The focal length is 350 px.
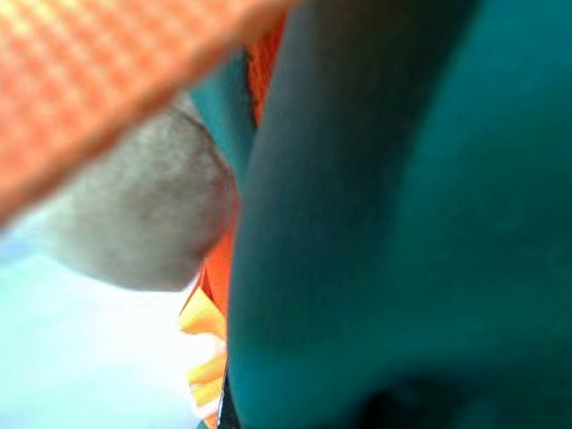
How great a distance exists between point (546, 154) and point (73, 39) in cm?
4.9

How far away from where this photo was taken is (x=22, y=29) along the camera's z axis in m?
0.038

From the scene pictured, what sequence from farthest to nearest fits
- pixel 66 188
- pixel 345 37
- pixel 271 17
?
pixel 66 188 → pixel 271 17 → pixel 345 37

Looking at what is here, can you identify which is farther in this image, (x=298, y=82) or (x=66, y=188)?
(x=66, y=188)

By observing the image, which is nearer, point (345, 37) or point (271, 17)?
point (345, 37)

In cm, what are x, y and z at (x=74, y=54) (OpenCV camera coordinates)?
(-2.2, -1.7, 3.6)

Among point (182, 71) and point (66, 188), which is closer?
point (182, 71)

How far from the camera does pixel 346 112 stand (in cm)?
3.6

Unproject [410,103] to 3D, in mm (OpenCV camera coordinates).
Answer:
(13, -11, 34)

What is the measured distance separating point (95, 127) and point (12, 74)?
1.0 cm

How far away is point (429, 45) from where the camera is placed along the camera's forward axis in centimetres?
3.2

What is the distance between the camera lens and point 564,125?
1.28 inches

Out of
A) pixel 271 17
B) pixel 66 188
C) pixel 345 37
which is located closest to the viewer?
pixel 345 37

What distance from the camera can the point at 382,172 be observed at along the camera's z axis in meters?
0.038

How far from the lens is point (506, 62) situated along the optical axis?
3.1 centimetres

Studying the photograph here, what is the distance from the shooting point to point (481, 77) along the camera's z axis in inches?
1.28

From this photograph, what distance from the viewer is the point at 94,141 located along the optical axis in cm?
3.7

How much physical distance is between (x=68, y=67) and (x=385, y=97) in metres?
0.033

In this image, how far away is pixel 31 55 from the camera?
0.036 metres

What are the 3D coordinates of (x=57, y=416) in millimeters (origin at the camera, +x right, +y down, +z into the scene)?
(-136, 123, 211)
